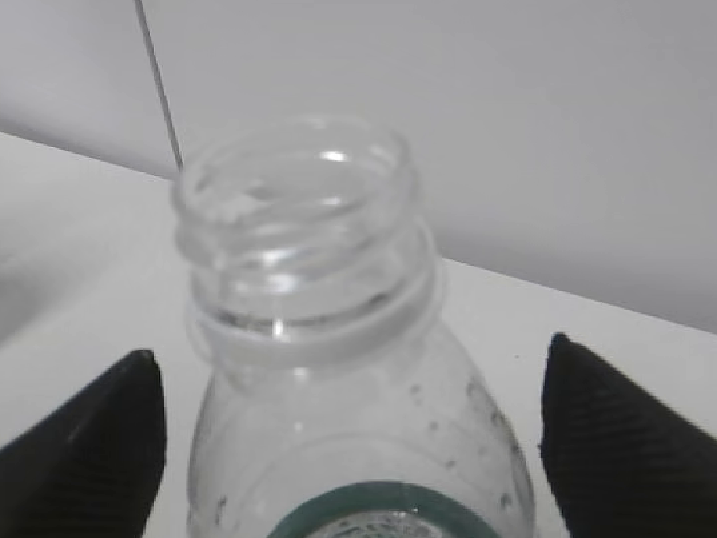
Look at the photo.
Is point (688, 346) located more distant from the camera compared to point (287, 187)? No
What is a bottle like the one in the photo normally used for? Holding drinks
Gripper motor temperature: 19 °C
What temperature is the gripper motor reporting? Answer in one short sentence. The gripper motor is at 19 °C.
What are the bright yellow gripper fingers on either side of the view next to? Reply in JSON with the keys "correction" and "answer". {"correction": "The gripper fingers are black, not bright yellow.", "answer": "a clear plastic bottle"}
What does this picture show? An open, clear plastic bottle stands on a white surface between two dark gripper fingers, with a plain pale grey background behind it.
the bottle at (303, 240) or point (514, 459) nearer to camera Point (514, 459) is in front.
